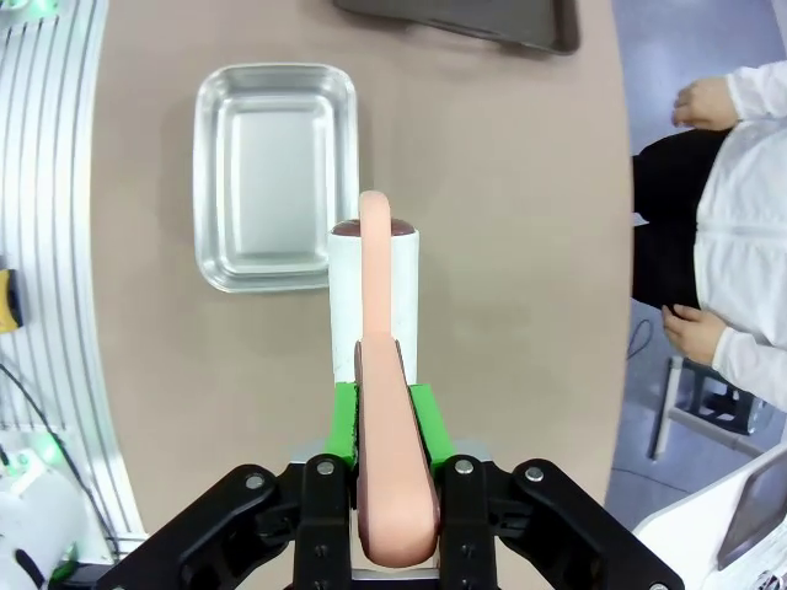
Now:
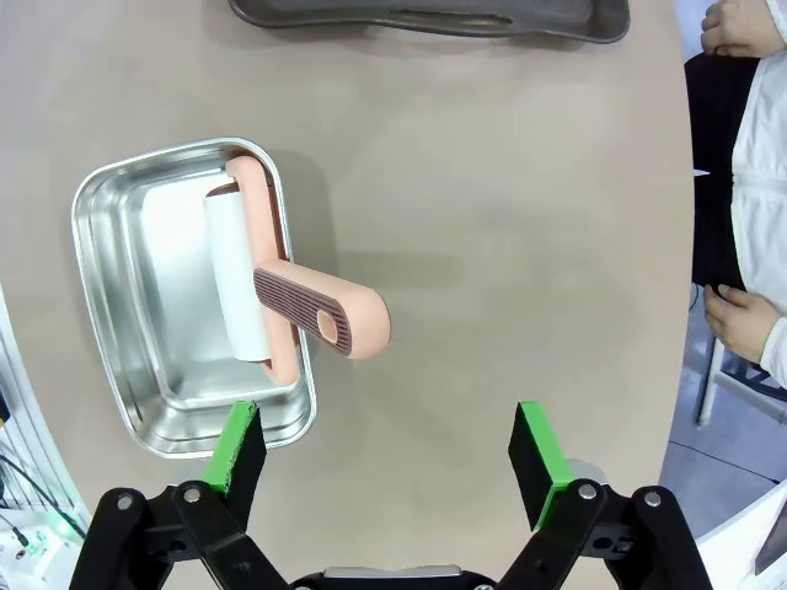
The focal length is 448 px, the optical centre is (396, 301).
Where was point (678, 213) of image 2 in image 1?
[617, 183]
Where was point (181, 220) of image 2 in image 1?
[262, 129]
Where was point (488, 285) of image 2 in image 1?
[475, 210]
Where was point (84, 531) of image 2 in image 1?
[74, 459]
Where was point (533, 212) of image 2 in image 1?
[508, 163]
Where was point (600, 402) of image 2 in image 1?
[561, 325]
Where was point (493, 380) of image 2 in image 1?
[476, 286]
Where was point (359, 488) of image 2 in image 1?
hidden
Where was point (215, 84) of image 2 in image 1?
[301, 44]
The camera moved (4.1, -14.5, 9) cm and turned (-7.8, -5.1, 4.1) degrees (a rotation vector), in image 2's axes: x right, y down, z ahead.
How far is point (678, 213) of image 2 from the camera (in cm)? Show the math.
Same point in image 1: (617, 183)
Lens distortion: too large to triangulate
Depth by eye: about 34.0 cm
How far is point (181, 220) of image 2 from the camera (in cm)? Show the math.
Same point in image 1: (262, 129)
Lens distortion: too large to triangulate
Depth by eye: about 26.9 cm
